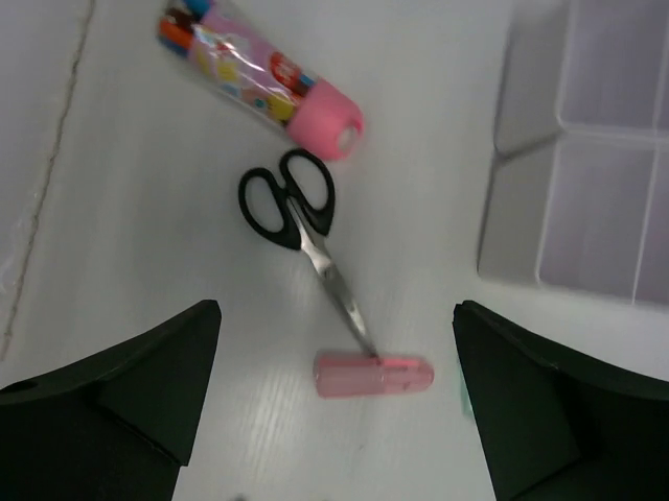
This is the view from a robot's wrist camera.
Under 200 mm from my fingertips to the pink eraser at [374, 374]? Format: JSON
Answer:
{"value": true}
